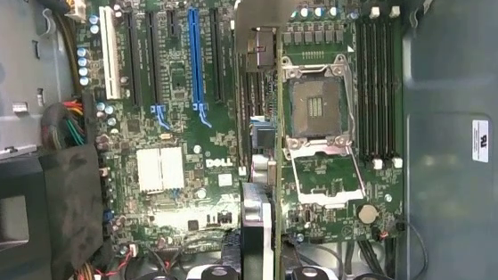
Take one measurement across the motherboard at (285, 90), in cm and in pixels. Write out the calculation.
True size: about 30.5 cm
Opposite edges: (94, 105), (400, 82)
Size in pixels = sqrt((400 - 94)^2 + (105 - 82)^2) = 307 px
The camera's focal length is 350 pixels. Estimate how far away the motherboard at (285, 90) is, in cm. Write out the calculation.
Distance = focal length * true size / size in pixels = 350 * 30.5 / 307 = 34.8 cm
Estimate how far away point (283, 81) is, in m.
0.348
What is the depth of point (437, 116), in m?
0.303
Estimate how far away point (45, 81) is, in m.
0.293
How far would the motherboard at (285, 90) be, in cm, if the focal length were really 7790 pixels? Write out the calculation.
Distance = focal length * true size / size in pixels = 7790 * 30.5 / 307 = 773.9 cm
